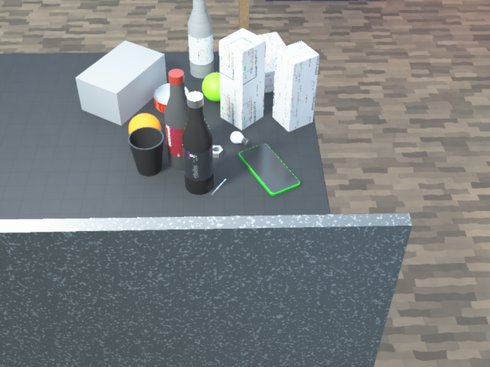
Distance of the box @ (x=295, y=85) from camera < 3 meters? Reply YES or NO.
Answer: YES
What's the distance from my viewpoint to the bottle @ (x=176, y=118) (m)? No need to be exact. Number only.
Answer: 1.3
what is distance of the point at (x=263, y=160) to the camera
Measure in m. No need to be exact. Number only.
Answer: 1.5
